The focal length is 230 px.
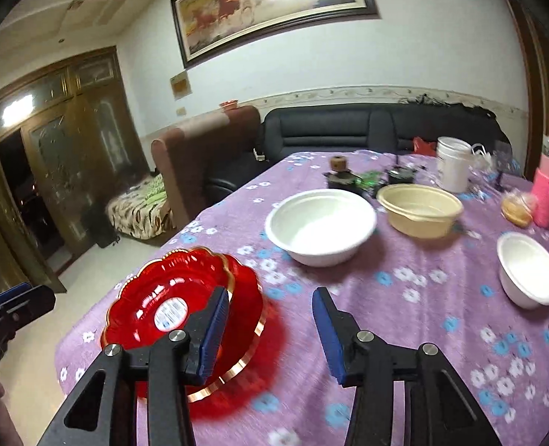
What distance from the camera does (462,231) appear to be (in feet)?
0.91

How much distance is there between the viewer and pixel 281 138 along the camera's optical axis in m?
1.61

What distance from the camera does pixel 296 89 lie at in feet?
5.26

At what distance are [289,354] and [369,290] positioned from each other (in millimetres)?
120

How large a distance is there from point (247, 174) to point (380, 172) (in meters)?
1.11

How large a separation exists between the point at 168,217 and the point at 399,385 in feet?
5.40

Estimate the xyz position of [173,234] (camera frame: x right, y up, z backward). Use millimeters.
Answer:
(-848, -95, -1779)

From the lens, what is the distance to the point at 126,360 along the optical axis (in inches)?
2.26

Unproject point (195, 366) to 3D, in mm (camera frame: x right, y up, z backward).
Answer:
(-25, -46, -59)

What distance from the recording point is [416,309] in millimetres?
205

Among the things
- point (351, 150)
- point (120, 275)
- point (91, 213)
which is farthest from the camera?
point (91, 213)

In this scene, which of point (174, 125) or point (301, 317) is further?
point (174, 125)

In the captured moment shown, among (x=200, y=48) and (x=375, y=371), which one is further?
(x=200, y=48)

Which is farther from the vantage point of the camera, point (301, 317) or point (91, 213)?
point (91, 213)

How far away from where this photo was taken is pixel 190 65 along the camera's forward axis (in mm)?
1847

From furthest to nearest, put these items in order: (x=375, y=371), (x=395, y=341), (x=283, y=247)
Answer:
(x=283, y=247)
(x=395, y=341)
(x=375, y=371)

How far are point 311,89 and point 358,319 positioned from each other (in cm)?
177.2

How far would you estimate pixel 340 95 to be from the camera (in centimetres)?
146.5

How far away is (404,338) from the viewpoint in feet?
0.59

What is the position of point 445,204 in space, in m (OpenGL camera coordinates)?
(0.291, 0.034, -0.305)

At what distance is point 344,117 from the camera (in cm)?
135.0

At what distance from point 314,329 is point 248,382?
89 millimetres

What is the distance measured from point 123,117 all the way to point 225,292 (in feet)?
11.69
